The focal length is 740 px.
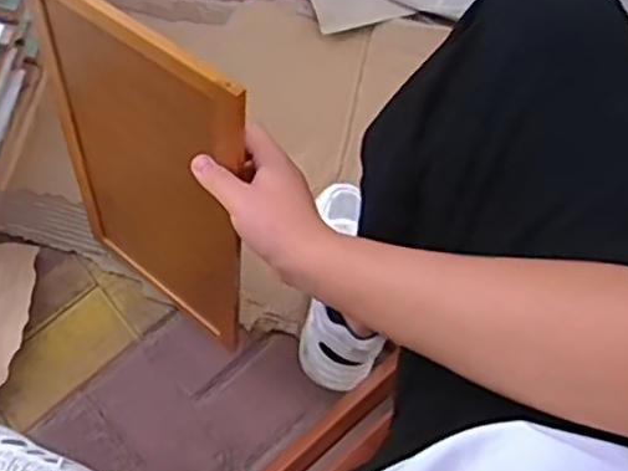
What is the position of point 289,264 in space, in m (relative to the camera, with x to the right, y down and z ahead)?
(-0.022, 0.020, 0.572)

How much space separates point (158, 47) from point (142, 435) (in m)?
0.58

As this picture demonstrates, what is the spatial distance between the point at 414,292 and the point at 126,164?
0.36 meters

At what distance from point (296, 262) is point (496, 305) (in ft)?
0.46

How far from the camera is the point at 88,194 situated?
35.26 inches

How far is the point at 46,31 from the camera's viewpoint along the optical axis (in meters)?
0.65

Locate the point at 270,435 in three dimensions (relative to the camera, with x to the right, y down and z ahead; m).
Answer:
(-0.064, 0.255, 1.007)

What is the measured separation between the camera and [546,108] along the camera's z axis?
0.60 m

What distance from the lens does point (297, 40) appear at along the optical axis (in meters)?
1.16

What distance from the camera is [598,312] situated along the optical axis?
0.48 metres

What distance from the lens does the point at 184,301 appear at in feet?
3.04

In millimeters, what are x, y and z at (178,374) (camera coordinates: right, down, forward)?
(-182, 181, 987)

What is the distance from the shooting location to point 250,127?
614 mm

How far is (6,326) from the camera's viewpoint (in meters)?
0.92

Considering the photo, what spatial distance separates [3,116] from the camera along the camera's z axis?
0.96 m
